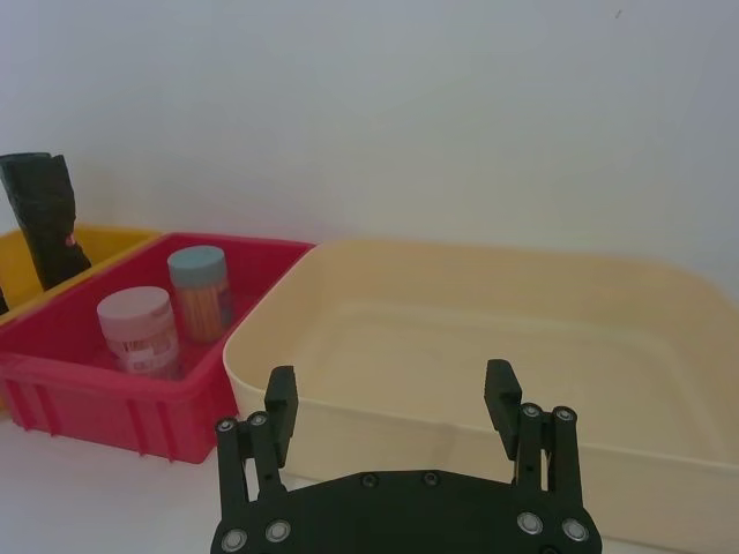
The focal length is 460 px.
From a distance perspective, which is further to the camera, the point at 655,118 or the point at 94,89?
the point at 94,89

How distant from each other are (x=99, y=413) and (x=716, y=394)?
0.441 meters

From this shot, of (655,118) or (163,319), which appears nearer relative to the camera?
(163,319)

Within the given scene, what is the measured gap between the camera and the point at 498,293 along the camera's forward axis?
18.00 inches

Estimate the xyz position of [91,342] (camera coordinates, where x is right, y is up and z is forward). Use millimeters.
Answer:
(-247, -59, 401)

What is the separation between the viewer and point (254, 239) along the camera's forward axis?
489 millimetres

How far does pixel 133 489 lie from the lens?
0.943 feet

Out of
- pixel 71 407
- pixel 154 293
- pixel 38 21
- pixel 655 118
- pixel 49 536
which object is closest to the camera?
pixel 49 536

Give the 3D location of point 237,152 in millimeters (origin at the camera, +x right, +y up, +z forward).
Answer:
(-138, 128, 474)

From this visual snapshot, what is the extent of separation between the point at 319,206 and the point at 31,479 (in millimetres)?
323

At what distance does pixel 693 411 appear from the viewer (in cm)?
34.6

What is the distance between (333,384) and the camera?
15.00 inches

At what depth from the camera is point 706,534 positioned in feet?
0.755

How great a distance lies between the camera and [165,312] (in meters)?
0.338

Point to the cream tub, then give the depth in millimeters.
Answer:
(647, 462), 212 millimeters

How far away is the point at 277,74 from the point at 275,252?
17.4 cm

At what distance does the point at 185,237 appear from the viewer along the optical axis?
498 mm

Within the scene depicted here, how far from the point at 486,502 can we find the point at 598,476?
15.6 centimetres
